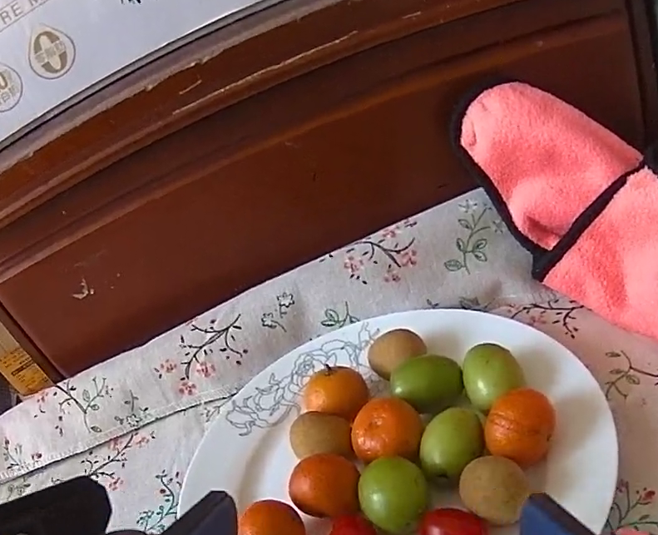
**Question:** Depth check: which is nearer the camera, the spot at pixel (419,432) or the spot at pixel (459,210)?
**Answer:** The spot at pixel (419,432)

**Question:** The spot at pixel (419,432) to the spot at pixel (377,38), how far (m)?
**Answer:** 0.190 m

**Question:** How far off is the spot at pixel (336,76) from whoever took this picture (m)?
**Answer:** 0.319 m

**Question:** Distance of the spot at pixel (392,29) relative to the spot at pixel (101,339) (m)?
**Answer:** 0.265 m

**Question:** Depth estimate for the spot at pixel (392,29), please. Measure in m.
**Answer:** 0.293 m

